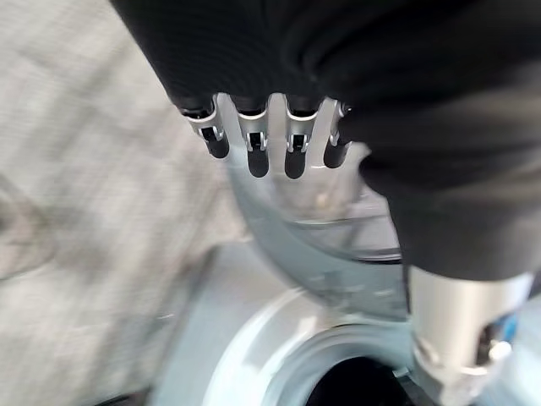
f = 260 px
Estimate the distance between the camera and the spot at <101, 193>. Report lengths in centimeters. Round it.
45 cm
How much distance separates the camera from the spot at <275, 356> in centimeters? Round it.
39 cm
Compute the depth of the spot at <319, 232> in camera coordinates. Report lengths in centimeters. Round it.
36 cm
